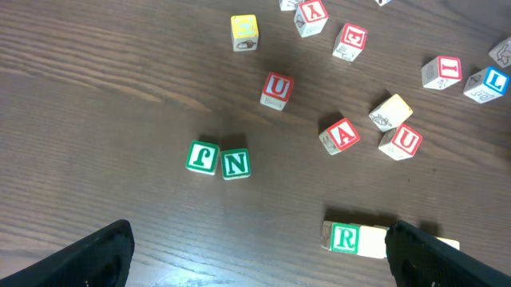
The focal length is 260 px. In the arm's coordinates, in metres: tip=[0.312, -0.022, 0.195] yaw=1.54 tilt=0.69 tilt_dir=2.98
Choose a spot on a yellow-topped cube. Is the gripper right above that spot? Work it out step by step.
Yellow-topped cube: pixel (243, 28)
Spot straight below the gripper: (235, 214)
Offset right in the image ≈ 0.002 m
Offset up in the image ≈ 0.215 m
Image right, in the arm's axes = (cos(yaw), sin(yaw)) = (cos(1.54), sin(1.54)) = (0.031, 1.000)
Image up, in the arm's axes = (-sin(yaw), cos(yaw)) = (-1.000, 0.031)
Move = offset right · image right + offset up · image up = 0.002 · (0.031, 1.000) + 0.215 · (-1.000, 0.031) = (-0.215, 0.009) m
Goal = tip + move = (0.312, -0.022) + (-0.215, 0.009) = (0.097, -0.013) m
Distance to move = √((-0.215)² + 0.009²) = 0.215 m
Lined up (within 0.02 m)? 0.215 ≥ 0.02, so no
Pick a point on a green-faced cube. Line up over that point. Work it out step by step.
Green-faced cube: pixel (203, 152)
Spot straight below the gripper: (235, 214)
Offset right in the image ≈ -0.037 m
Offset up in the image ≈ 0.064 m
Image right, in the arm's axes = (cos(yaw), sin(yaw)) = (cos(1.54), sin(1.54)) = (0.031, 1.000)
Image up, in the arm's axes = (-sin(yaw), cos(yaw)) = (-1.000, 0.031)
Move = offset right · image right + offset up · image up = -0.037 · (0.031, 1.000) + 0.064 · (-1.000, 0.031) = (-0.065, -0.035) m
Goal = tip + move = (0.312, -0.022) + (-0.065, -0.035) = (0.247, -0.057) m
Distance to move = √((-0.065)² + (-0.035)²) = 0.074 m
Lined up before the move (within 0.02 m)? 0.074 ≥ 0.02, so no
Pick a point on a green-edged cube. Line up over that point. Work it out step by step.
Green-edged cube: pixel (339, 234)
Spot straight below the gripper: (235, 214)
Offset right in the image ≈ 0.108 m
Offset up in the image ≈ -0.019 m
Image right, in the arm's axes = (cos(yaw), sin(yaw)) = (cos(1.54), sin(1.54)) = (0.031, 1.000)
Image up, in the arm's axes = (-sin(yaw), cos(yaw)) = (-1.000, 0.031)
Move = offset right · image right + offset up · image up = 0.108 · (0.031, 1.000) + (-0.019) · (-1.000, 0.031) = (0.022, 0.107) m
Goal = tip + move = (0.312, -0.022) + (0.022, 0.107) = (0.334, 0.085) m
Distance to move = √(0.022² + 0.107²) = 0.109 m
Lined up before the move (within 0.02 m)? 0.109 ≥ 0.02, so no
